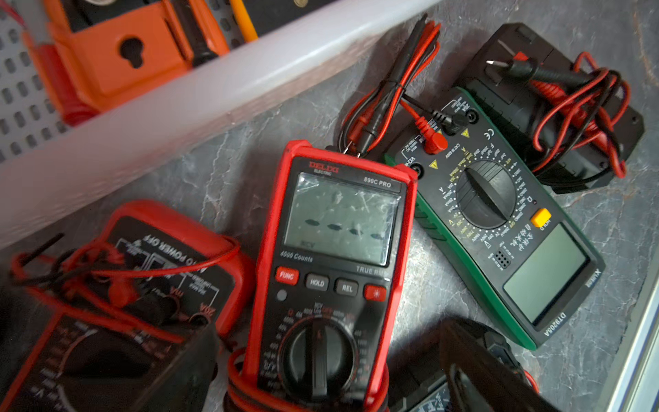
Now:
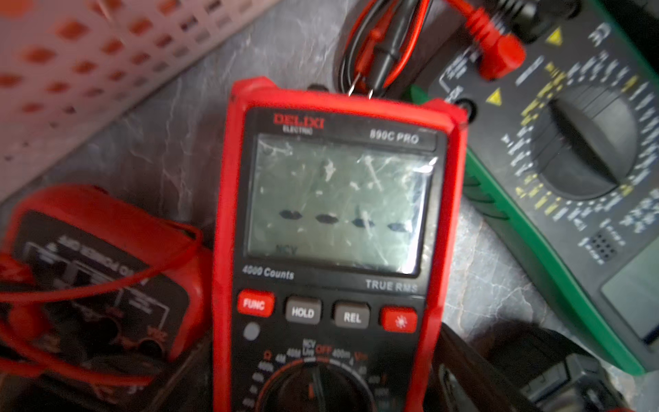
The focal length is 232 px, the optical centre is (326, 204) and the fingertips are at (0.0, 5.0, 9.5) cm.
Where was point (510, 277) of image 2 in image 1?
[452, 283]
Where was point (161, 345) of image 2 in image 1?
[208, 319]
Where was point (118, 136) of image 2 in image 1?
[175, 168]
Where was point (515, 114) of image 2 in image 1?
[446, 175]
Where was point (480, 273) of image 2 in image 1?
[431, 280]
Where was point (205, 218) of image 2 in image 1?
[235, 231]
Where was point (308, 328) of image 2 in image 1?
[319, 295]
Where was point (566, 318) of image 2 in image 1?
[489, 313]
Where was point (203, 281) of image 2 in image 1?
[244, 272]
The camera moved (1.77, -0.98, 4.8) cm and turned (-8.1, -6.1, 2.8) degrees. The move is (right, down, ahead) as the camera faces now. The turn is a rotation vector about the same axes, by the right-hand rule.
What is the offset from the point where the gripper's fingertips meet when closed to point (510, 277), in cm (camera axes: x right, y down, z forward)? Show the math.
Match in image 1: (452, 283)
Lens distortion: small, but non-square pixels can throw off triangulation
Depth by eye: about 12.8 cm
Right of the camera: about 10.2 cm
Down from the camera: about 3.8 cm
Offset = (right, down, depth) - fingertips = (10.2, 3.8, 12.8) - (0.0, 5.0, 9.5) = (10.2, -1.2, 3.3) cm
Is that point where the fingertips would close? no
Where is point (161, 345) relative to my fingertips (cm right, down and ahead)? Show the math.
Match in image 1: (208, 319)
Lens distortion: small
With the camera's turn undone = (208, 319) rotated by (8.1, 6.1, -2.8) degrees = (248, 281)
Parallax in x = 248 - 161 = 87 px
Pixels from centre = 248 - 326 = -78 px
Depth = (focal length * move right - pixels from centre * move ahead) / parallax = (232 * 1.77 - (-78) * 4.8) / 87 = (410.64 - (-374.4)) / 87 = 785.04 / 87 = 9.0 cm
Right of the camera: about -6.5 cm
Down from the camera: about 5.2 cm
Offset = (right, down, depth) - fingertips = (-6.5, 5.2, 9.0) - (0.0, 5.0, 9.5) = (-6.5, 0.2, -0.5) cm
Is that point where the fingertips would close? no
